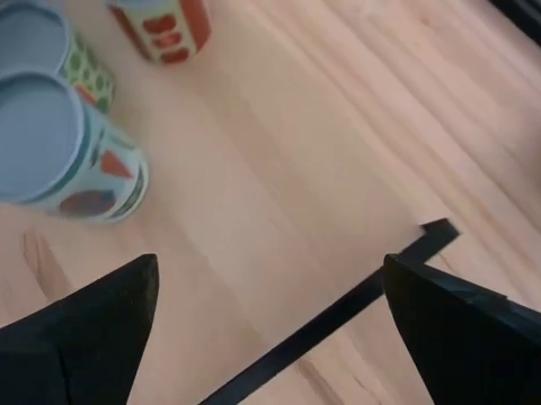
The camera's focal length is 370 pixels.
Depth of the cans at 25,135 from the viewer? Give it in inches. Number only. 6
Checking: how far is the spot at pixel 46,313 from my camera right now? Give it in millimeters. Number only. 65
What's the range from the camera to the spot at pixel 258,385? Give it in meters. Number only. 0.18
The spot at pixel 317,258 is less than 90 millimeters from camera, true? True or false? false
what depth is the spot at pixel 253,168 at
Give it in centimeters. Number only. 23
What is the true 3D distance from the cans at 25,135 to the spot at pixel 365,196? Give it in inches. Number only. 7
